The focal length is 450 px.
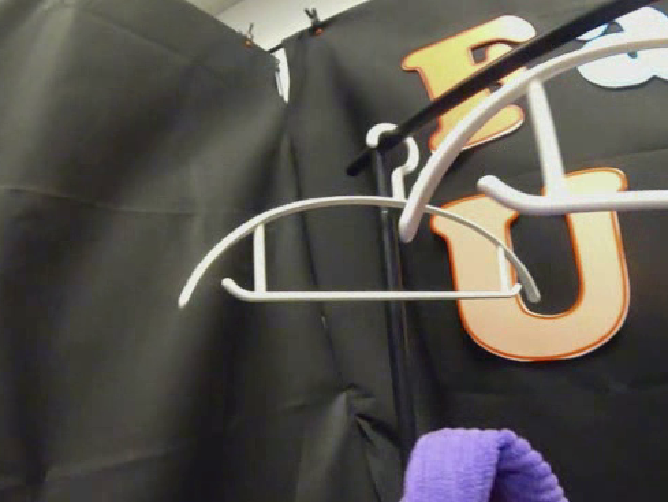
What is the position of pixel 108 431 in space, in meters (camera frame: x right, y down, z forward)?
(-0.287, 0.236, 0.444)

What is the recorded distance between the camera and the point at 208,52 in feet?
2.741

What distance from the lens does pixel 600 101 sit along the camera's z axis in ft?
1.750

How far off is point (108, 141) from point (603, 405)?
0.830 meters

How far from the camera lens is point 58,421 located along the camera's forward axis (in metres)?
0.400

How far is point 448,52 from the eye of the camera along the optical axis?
746 millimetres

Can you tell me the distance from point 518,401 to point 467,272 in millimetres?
237

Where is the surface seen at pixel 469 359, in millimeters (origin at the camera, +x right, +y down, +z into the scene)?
(208, 188, 630)

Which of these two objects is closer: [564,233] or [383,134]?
[383,134]

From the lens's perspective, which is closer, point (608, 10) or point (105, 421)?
point (608, 10)

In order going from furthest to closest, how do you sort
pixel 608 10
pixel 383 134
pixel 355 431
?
1. pixel 355 431
2. pixel 383 134
3. pixel 608 10

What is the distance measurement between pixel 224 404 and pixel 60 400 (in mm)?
255

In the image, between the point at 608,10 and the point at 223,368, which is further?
the point at 223,368

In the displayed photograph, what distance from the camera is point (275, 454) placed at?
2.059 ft

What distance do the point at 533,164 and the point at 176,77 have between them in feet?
2.146

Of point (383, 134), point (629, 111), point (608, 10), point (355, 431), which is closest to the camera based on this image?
point (608, 10)

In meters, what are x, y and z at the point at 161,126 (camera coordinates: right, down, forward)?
(-0.299, -0.247, 0.686)

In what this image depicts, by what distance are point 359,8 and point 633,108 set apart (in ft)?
2.336

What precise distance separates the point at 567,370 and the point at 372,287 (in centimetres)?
38.7

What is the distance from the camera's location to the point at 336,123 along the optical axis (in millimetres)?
894

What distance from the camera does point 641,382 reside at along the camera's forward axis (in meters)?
0.437

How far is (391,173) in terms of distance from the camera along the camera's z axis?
41.3cm

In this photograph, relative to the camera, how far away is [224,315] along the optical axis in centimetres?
66.4
